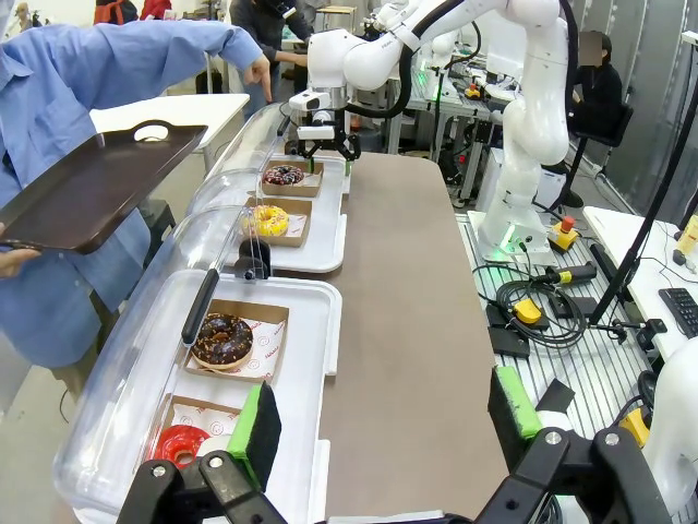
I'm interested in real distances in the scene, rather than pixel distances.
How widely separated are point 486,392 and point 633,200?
3.641 meters

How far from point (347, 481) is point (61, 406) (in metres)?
1.482

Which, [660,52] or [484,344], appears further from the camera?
[660,52]

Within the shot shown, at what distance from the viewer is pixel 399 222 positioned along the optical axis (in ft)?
2.795

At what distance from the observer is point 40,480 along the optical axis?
3.263ft

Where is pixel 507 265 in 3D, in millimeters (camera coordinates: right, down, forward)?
(425, -6, 1002)

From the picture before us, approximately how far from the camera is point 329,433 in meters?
0.477

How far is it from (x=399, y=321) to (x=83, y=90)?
26.94 inches

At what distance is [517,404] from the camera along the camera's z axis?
11.2 cm

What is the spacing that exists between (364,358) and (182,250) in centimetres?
30.1

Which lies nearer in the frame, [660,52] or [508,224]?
[508,224]

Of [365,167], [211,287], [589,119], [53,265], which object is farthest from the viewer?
[589,119]

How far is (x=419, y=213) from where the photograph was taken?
884mm

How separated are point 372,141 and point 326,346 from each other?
251.3 cm

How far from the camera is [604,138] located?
2.216 metres

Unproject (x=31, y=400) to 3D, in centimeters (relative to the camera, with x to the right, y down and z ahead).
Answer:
(-136.5, 56.7, 123.6)

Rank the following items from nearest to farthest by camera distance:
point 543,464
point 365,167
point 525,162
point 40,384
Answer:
point 543,464, point 525,162, point 365,167, point 40,384

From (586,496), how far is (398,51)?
760 mm

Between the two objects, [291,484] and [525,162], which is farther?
[525,162]

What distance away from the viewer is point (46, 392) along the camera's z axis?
1284 millimetres

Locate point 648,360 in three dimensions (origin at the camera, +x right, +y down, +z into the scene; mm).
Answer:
(751, 233, 772)

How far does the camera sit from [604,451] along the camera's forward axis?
0.081 metres

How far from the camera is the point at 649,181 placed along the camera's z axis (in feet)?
9.267
